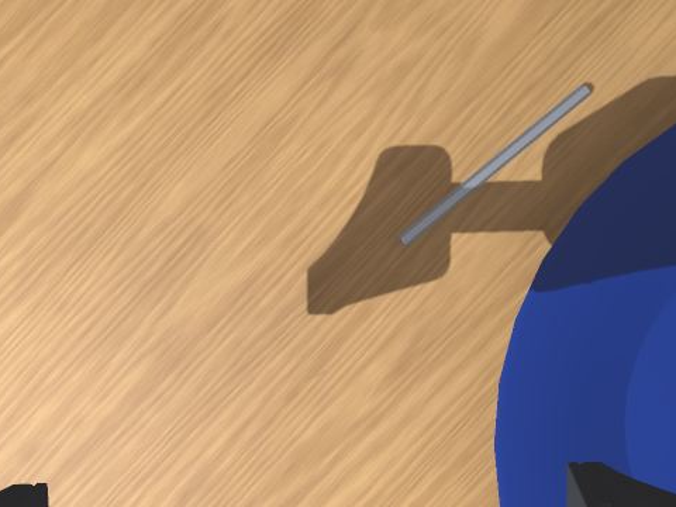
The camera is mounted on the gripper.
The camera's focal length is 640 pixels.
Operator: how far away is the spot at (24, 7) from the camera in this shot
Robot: 22.0 cm
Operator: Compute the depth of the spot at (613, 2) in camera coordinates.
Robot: 21.6 cm
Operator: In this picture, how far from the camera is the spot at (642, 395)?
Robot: 21.5 cm
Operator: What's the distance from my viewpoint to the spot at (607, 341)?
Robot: 21.1 cm
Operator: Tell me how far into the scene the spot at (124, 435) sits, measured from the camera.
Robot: 22.4 cm
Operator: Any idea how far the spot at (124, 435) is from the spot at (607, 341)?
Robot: 16.9 cm
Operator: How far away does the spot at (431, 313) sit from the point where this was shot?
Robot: 22.0 cm
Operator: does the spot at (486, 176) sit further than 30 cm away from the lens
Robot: nope
